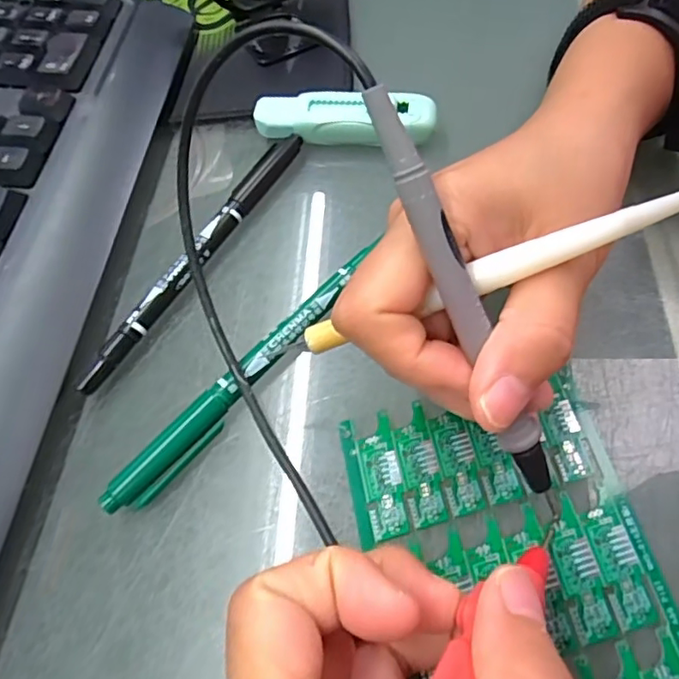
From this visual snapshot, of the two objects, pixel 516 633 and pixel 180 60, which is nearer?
pixel 516 633

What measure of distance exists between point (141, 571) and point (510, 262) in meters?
0.153

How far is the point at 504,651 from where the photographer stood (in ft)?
0.410

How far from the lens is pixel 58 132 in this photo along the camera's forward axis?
273mm

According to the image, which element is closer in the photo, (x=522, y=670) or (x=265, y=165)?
(x=522, y=670)

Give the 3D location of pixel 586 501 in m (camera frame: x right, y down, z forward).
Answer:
(0.083, 0.053, 0.190)

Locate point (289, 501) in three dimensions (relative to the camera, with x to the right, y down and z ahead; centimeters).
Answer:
(-1.4, 5.2, 20.7)

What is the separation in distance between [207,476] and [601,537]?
0.134m

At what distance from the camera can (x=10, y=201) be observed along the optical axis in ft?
0.829

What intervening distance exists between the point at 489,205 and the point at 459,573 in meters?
0.114

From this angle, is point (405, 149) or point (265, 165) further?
point (265, 165)

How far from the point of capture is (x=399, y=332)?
0.158 m

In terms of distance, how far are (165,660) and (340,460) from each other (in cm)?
7.4

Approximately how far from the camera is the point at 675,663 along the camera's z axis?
0.167 meters

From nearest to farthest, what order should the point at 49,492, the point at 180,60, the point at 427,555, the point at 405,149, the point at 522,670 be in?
the point at 522,670, the point at 405,149, the point at 427,555, the point at 49,492, the point at 180,60

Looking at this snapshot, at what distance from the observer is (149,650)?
19.6cm

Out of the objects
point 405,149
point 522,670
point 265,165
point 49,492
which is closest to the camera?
point 522,670

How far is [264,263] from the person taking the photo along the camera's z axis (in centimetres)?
25.4

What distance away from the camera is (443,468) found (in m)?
0.202

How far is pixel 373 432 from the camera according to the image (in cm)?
21.2

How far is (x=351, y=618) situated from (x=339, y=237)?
15.6cm

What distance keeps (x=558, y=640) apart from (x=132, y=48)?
0.326 metres

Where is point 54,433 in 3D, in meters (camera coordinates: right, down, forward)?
(-0.100, 0.031, 0.233)
